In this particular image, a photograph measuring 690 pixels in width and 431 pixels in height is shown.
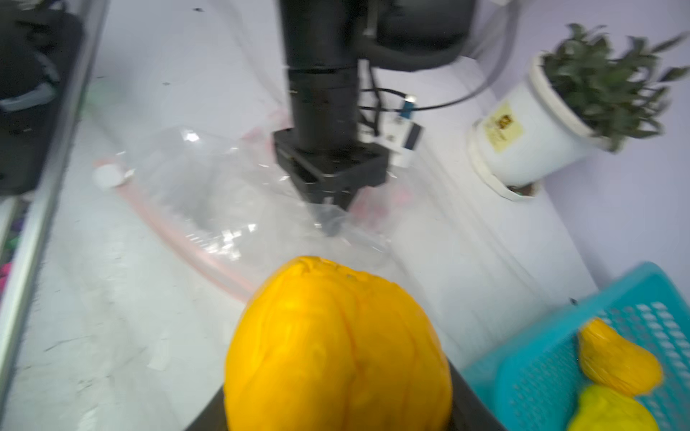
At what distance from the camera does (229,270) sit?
0.23 metres

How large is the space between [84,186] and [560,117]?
1.713ft

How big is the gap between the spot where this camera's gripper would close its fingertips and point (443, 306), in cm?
24.6

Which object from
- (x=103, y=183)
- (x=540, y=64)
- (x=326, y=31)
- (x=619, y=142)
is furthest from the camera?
(x=540, y=64)

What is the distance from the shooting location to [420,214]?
0.34 meters

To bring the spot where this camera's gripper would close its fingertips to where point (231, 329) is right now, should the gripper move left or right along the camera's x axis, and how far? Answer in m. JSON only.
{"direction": "left", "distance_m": 0.096}

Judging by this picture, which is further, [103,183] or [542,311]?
[542,311]

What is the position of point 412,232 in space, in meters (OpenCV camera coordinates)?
(0.097, 0.025, 0.325)

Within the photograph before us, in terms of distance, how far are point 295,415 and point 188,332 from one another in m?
0.20

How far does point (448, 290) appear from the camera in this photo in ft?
1.02

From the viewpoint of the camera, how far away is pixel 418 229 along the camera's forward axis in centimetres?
33.0

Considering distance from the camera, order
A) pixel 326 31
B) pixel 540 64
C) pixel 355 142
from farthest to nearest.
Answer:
pixel 540 64 > pixel 355 142 > pixel 326 31

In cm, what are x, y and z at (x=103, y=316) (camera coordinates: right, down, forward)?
(-18.1, 7.4, 18.4)

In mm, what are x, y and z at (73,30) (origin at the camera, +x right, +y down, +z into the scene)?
(-284, -180, 255)

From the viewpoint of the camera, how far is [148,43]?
291 millimetres

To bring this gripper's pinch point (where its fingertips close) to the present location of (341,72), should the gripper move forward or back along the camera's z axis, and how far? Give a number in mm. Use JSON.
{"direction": "forward", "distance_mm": 62}

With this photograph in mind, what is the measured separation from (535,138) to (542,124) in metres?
0.02

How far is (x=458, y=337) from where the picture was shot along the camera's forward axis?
0.945ft

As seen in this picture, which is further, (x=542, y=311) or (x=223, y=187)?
(x=542, y=311)

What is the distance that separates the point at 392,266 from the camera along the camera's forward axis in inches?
11.52

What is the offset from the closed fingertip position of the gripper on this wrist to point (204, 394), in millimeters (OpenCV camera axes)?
(-106, 82, 92)

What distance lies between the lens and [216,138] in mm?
274

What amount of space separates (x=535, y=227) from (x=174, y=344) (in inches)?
21.38

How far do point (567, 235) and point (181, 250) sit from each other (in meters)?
0.63

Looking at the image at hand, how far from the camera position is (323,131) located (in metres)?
0.17

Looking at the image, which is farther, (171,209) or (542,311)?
(542,311)

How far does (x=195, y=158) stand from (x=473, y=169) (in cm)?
43.1
